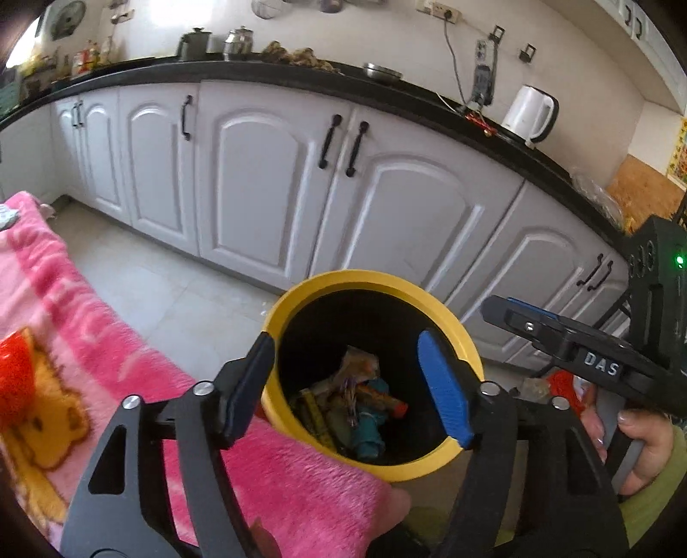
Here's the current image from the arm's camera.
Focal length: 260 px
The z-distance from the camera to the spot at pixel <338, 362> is 442mm.
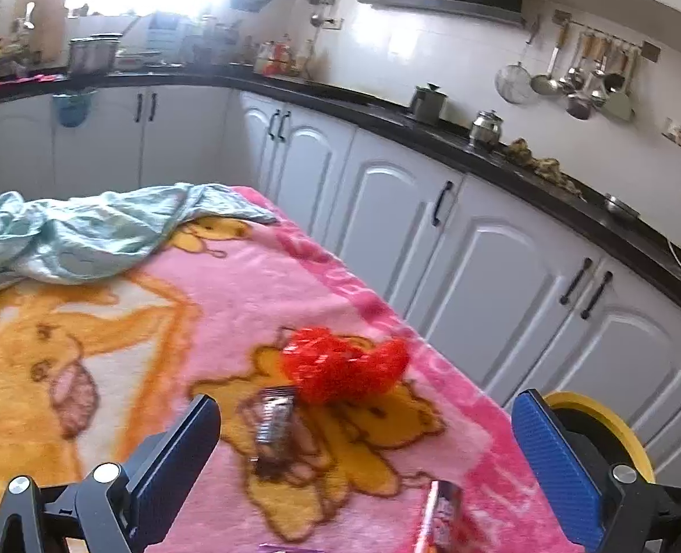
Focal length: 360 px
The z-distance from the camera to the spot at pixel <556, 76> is 1008mm.
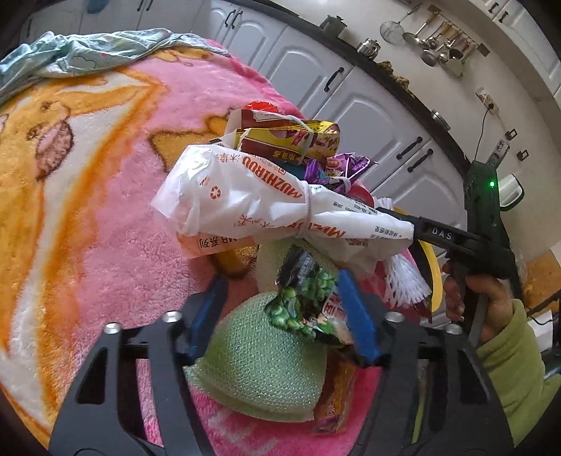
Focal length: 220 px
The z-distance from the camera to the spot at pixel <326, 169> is 186mm.
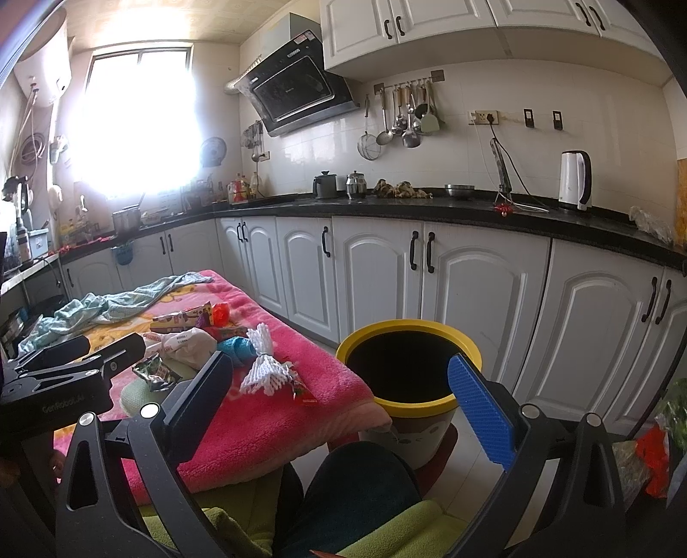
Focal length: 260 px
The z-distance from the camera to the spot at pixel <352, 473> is 275mm.
